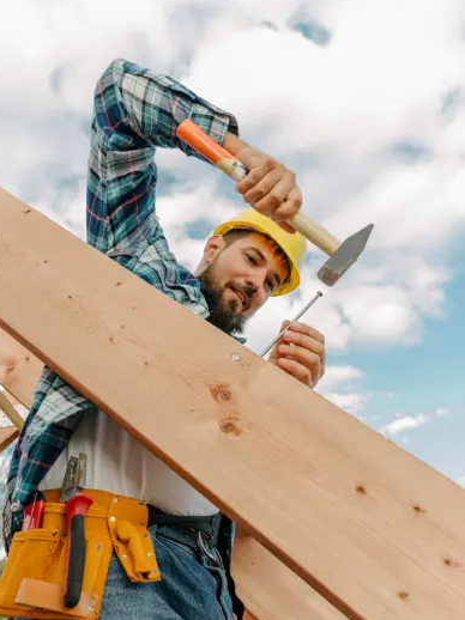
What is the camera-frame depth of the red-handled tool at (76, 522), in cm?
84.3
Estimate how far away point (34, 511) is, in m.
0.92
